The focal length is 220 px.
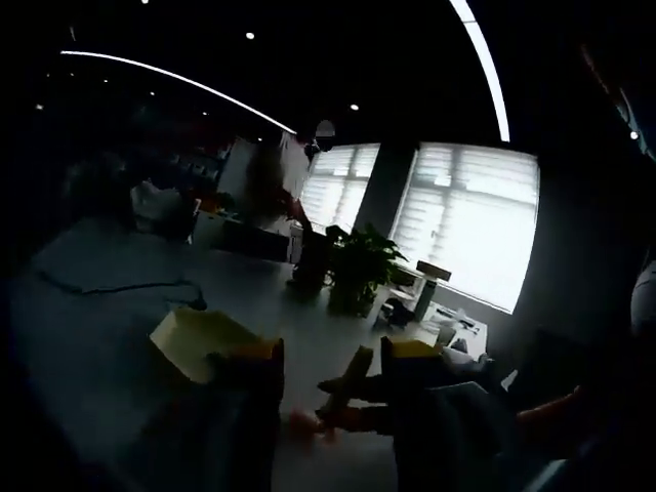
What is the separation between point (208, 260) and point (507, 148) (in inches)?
114.60

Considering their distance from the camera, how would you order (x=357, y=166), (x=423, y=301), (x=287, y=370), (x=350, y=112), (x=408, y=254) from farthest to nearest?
(x=357, y=166) → (x=350, y=112) → (x=408, y=254) → (x=423, y=301) → (x=287, y=370)

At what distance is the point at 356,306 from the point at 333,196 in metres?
2.94

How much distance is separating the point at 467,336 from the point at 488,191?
69.43 inches

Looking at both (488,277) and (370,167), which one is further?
(370,167)

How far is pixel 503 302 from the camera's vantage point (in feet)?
5.29

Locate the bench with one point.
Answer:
(92,338)

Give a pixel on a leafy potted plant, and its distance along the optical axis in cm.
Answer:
[361, 269], 87.6 cm

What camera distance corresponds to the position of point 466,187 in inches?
82.47

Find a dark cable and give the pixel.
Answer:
(123, 289)

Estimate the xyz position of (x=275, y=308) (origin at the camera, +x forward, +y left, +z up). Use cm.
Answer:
(61.8, 18.0, -19.8)

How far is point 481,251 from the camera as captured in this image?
1.89 metres

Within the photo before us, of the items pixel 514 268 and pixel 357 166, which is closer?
pixel 514 268

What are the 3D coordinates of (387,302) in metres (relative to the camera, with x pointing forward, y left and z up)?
(0.921, -0.240, -0.269)

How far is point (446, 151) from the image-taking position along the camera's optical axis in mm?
2323

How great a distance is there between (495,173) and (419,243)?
1.27m

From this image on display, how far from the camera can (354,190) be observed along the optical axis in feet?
10.88

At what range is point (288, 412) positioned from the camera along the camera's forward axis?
9.52 inches

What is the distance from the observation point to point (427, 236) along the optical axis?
7.743 ft

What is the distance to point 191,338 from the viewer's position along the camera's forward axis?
0.986 feet

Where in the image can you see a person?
(282, 190)
